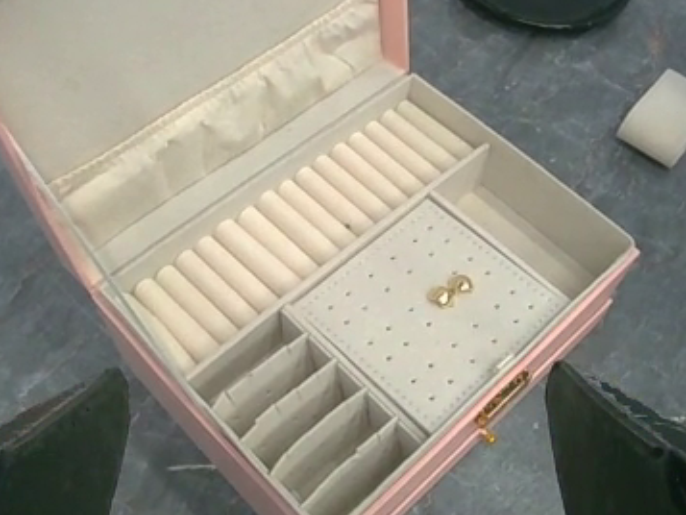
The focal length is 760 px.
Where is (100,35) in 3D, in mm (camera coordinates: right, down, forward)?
(-103, -94, 325)

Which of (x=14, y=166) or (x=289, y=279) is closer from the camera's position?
(x=14, y=166)

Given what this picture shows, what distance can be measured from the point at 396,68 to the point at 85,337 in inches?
9.64

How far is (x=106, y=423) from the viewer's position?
13.4cm

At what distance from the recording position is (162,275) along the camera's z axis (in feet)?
1.280

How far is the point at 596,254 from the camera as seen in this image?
418 mm

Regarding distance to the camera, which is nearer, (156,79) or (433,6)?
(156,79)

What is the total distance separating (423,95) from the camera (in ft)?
1.482

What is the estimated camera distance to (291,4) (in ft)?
1.285

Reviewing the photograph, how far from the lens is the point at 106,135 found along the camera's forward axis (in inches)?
13.90

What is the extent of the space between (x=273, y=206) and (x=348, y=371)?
0.110 meters

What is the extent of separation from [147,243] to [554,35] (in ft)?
1.264

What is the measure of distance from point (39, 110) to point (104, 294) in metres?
0.091

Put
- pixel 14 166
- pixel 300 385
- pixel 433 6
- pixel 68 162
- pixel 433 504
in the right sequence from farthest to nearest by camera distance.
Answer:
1. pixel 433 6
2. pixel 433 504
3. pixel 300 385
4. pixel 68 162
5. pixel 14 166

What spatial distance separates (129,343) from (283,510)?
11.0 cm

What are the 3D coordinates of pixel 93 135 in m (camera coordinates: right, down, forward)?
(-0.114, -0.056, 0.348)

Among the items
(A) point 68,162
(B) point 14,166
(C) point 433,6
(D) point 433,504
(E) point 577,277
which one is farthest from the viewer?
(C) point 433,6

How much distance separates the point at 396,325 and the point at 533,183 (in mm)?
124

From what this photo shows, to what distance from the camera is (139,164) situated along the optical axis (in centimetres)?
36.7

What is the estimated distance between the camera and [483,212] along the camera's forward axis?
453 millimetres

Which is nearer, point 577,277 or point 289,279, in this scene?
point 289,279

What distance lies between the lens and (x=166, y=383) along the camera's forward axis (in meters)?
0.348

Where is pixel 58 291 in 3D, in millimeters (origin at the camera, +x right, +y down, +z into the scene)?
(-173, 21, 459)
